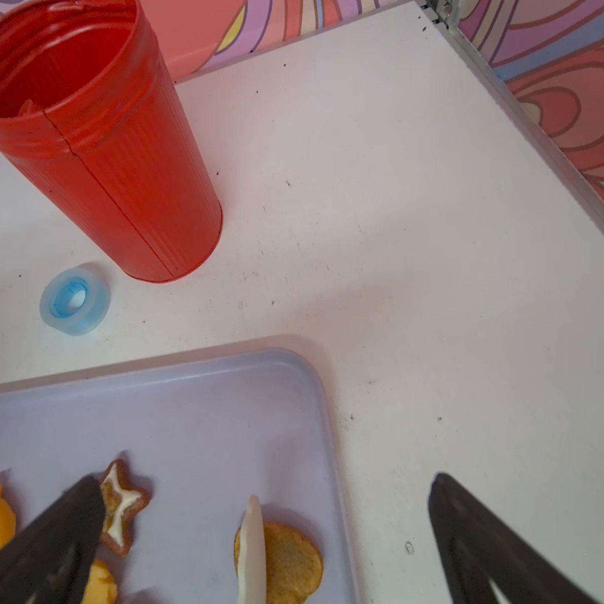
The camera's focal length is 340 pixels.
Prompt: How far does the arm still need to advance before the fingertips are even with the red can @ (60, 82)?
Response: ~20.8 centimetres

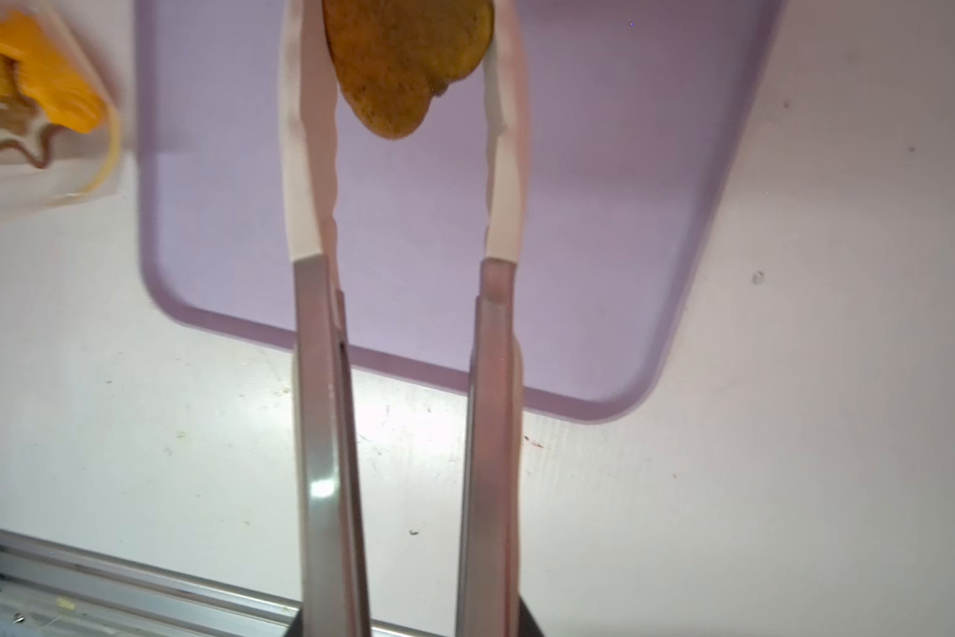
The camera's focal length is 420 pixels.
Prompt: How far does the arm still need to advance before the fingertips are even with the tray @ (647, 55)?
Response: ~17.9 centimetres

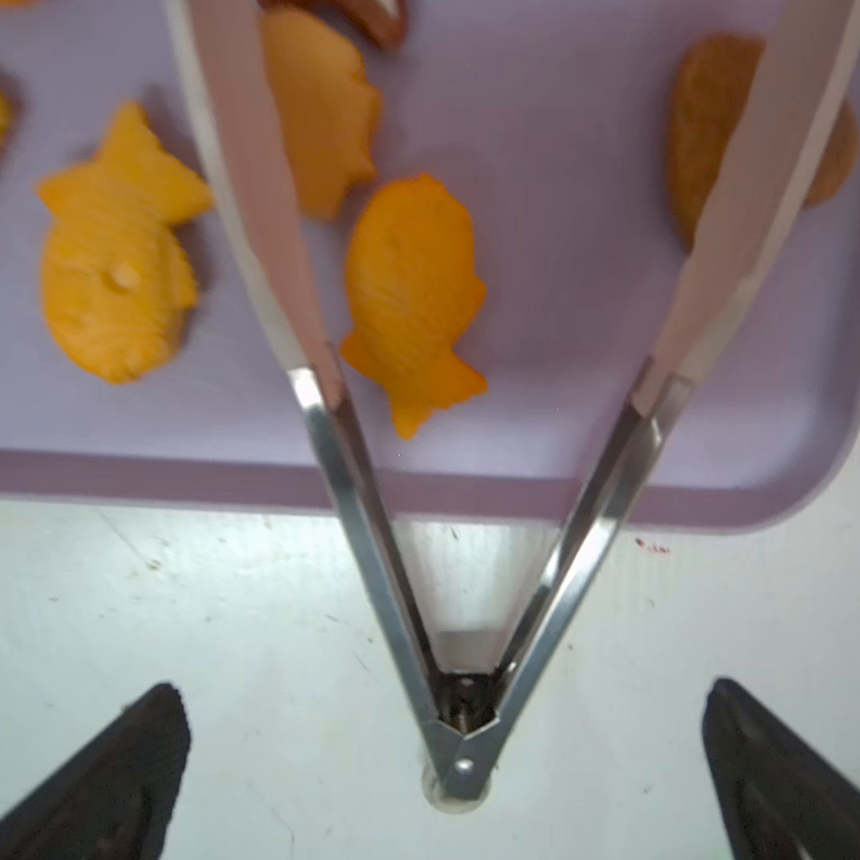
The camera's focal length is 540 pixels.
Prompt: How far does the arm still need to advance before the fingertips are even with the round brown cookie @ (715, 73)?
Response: ~9.7 centimetres

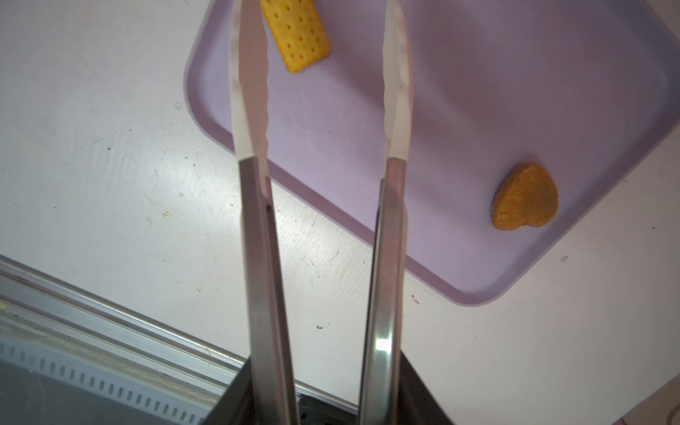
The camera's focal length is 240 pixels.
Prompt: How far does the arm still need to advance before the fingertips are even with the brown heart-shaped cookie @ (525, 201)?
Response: ~11.7 centimetres

